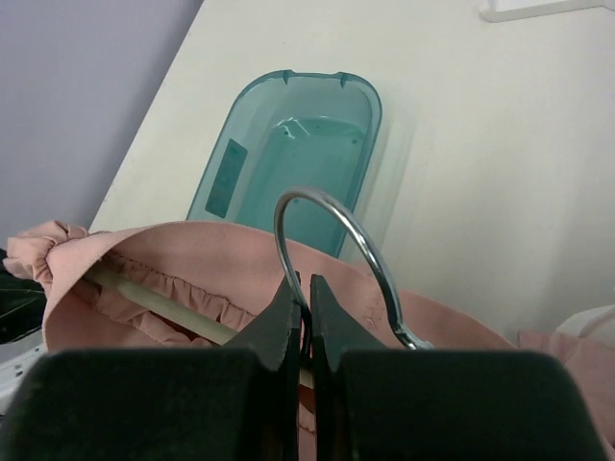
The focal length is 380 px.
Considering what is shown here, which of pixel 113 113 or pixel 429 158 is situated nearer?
pixel 429 158

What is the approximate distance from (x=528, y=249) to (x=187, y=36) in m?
0.811

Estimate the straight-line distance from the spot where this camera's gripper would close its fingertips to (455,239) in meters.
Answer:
0.412

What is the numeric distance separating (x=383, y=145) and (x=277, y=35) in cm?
34.8

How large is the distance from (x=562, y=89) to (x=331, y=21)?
0.414 meters

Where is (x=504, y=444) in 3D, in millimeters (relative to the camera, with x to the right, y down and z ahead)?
(15, 17, 29)

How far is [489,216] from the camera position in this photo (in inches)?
19.83

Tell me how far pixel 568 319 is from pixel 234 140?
0.528m

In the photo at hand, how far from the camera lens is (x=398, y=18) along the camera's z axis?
64.9 centimetres

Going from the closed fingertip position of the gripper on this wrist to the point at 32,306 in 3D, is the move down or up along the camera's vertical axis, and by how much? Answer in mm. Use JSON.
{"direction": "down", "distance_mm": 35}

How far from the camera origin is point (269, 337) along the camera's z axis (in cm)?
8.7

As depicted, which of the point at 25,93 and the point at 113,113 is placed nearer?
the point at 25,93

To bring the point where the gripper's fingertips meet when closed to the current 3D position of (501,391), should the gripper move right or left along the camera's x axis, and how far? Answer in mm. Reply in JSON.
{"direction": "right", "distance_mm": 18}

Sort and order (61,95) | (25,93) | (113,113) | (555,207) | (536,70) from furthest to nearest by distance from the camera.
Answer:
(113,113) > (61,95) > (25,93) > (536,70) > (555,207)

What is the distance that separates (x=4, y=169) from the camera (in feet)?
2.093

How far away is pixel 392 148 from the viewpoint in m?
0.582

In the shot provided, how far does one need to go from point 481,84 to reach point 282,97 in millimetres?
311

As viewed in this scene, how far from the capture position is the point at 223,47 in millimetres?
785

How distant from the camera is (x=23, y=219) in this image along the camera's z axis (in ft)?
2.255

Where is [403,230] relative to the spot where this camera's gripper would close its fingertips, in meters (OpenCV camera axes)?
(0.133, -0.025, 0.390)

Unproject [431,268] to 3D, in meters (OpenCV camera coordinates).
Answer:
(0.163, 0.046, 0.510)

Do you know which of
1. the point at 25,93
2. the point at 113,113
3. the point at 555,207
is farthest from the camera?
the point at 113,113

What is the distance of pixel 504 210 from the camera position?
0.499 meters

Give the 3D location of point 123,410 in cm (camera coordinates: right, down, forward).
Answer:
(-1.6, 1.5, 3.1)

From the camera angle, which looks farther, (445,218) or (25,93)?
(25,93)

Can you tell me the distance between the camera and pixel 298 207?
1.982ft

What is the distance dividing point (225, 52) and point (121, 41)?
0.672 feet
